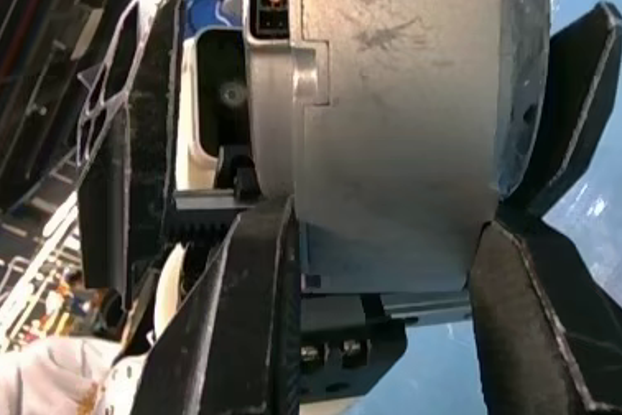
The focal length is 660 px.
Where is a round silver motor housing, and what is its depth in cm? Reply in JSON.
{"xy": [399, 38], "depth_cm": 8.3}
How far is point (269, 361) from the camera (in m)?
0.065
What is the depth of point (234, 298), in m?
0.071
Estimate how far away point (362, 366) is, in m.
0.144
